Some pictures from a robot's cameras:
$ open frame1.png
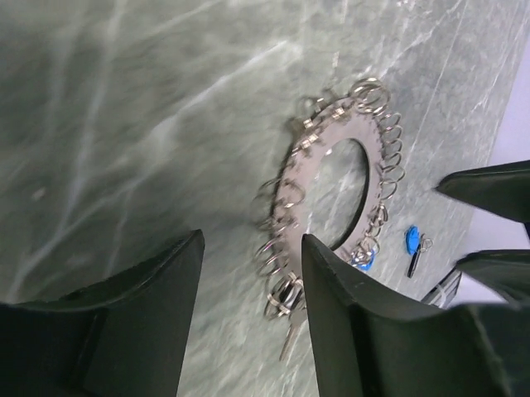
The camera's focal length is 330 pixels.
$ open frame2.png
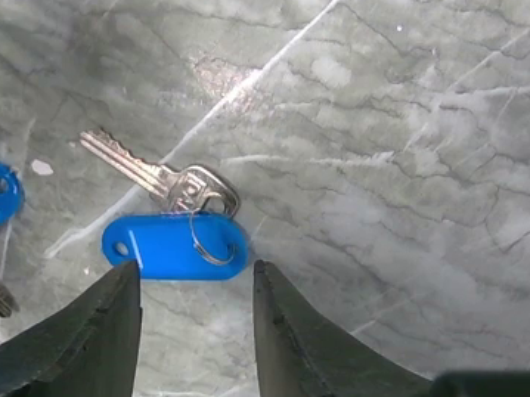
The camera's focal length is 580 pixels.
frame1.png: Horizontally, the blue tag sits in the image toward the right.
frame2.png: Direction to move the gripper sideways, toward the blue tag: left.
